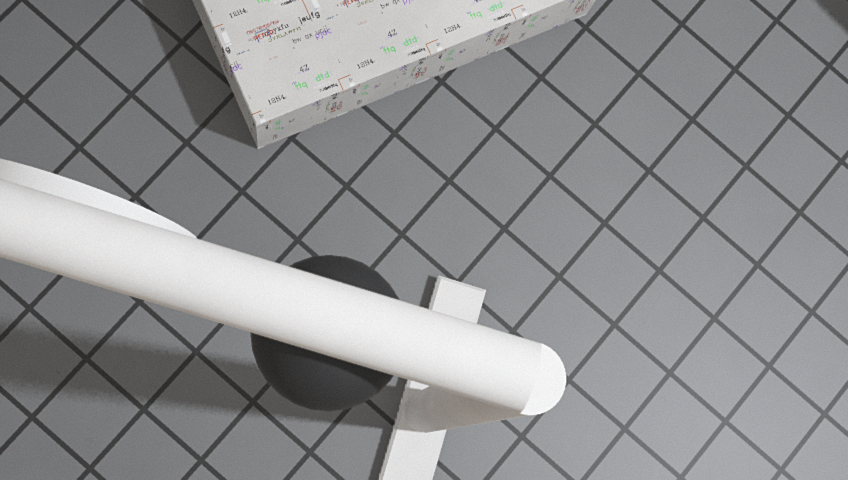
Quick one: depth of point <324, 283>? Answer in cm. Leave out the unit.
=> 43
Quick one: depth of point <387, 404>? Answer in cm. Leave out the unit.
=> 77
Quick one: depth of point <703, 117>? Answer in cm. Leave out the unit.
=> 82
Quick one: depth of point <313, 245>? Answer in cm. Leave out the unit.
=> 78
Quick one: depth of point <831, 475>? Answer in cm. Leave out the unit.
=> 79
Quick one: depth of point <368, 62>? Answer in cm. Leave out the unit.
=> 74
